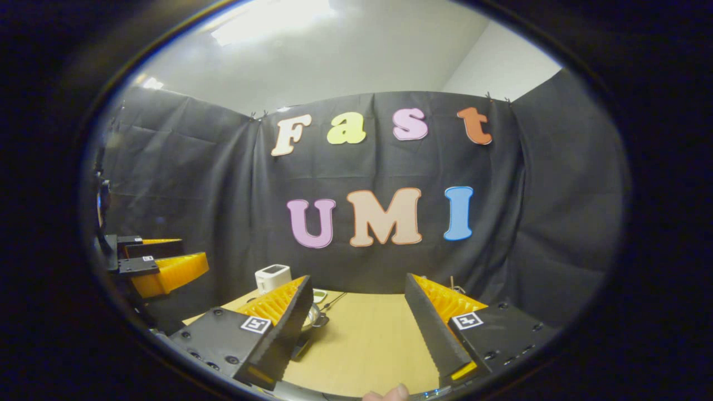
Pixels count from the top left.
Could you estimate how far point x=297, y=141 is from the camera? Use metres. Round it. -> Depth: 1.01 m.
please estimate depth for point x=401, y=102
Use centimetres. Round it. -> That's 90 cm.
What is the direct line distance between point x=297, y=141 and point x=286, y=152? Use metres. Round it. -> Straight line: 0.11 m.
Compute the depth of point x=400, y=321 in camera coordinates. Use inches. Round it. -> Somewhere near 23 in.
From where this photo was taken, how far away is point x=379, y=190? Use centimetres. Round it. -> I'd estimate 88 cm.
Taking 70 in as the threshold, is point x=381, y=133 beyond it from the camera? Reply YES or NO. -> NO
